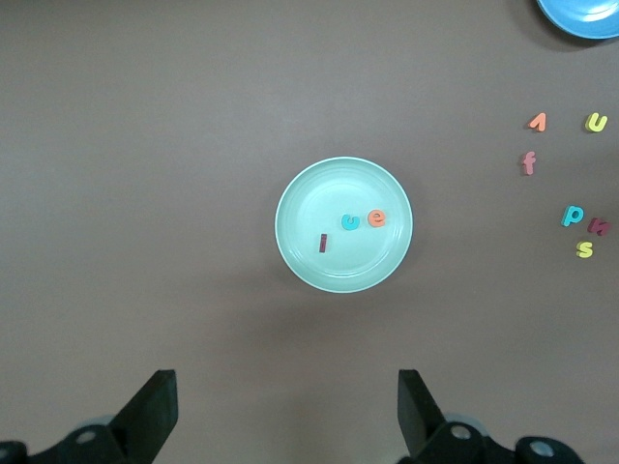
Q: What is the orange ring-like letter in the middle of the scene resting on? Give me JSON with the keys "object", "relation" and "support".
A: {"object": "orange letter", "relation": "on", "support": "pale turquoise plate"}
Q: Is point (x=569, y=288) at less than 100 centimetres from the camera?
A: yes
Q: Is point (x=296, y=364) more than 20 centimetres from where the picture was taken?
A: yes
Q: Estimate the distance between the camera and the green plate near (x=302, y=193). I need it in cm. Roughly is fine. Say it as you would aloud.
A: fifty-five centimetres
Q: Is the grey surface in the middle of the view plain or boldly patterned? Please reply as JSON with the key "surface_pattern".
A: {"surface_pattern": "plain"}
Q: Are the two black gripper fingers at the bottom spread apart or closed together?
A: The two black fingers are spread apart.
